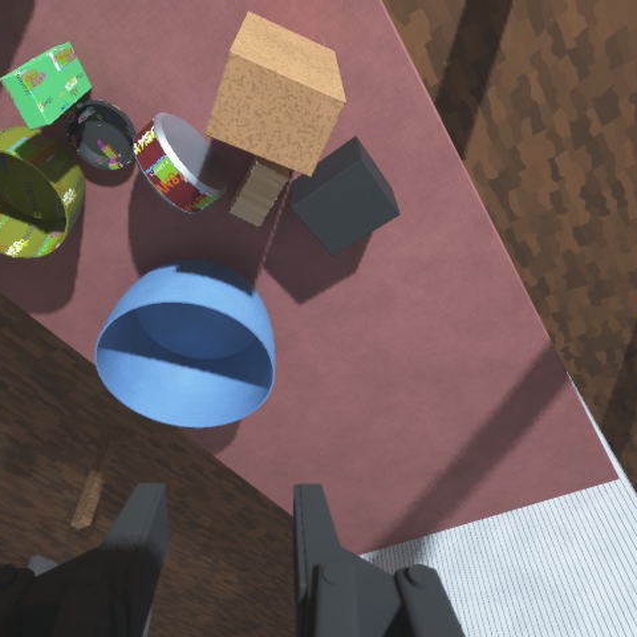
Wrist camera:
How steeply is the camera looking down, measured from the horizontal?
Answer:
50 deg
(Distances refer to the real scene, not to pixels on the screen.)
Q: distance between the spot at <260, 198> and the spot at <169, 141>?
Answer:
0.11m
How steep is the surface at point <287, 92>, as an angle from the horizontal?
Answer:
0 deg
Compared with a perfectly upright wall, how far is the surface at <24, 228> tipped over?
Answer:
6 deg
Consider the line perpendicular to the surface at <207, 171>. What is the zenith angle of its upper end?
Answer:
90 deg
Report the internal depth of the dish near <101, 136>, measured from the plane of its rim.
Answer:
0.01m
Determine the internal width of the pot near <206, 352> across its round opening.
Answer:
0.18m
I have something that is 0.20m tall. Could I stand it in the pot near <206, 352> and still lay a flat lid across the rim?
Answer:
No
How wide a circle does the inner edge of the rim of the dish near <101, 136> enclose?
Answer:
0.06m
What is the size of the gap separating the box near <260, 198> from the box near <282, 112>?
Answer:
0.05m
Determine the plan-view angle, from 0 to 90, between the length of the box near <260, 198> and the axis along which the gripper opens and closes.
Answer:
62 deg
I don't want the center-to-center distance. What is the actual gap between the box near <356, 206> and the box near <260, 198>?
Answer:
0.01m
